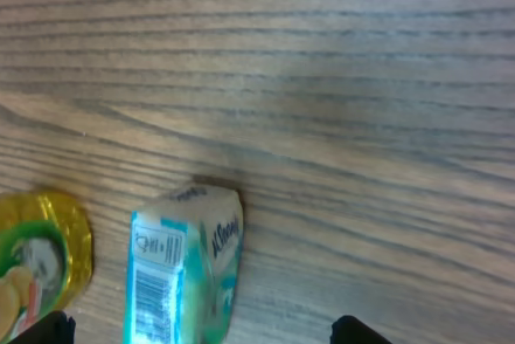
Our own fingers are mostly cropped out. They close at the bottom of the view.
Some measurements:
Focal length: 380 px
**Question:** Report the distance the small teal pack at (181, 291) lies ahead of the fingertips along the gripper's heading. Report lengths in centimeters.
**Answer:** 2.2

